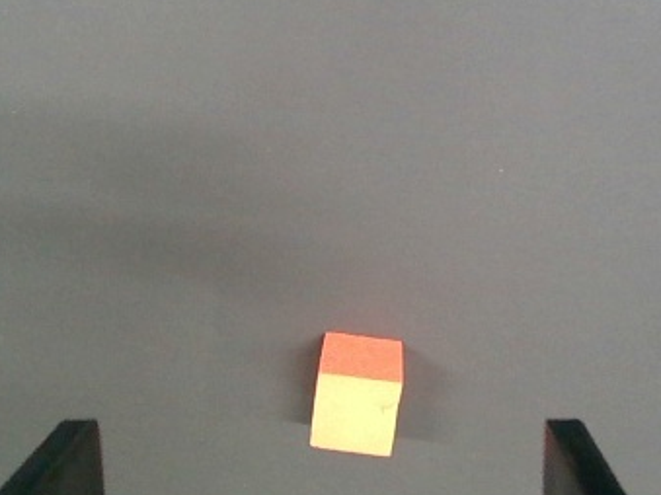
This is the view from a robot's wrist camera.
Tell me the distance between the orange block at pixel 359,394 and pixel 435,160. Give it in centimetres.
That's roughly 18cm.
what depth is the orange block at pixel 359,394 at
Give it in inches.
Roughly 21in.
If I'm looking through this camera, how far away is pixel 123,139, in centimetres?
Somewhere near 55cm.
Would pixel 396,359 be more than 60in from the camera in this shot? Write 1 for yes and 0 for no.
0
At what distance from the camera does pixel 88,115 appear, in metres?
It's about 0.55m away.
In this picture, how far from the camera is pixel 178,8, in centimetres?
About 51cm from the camera.
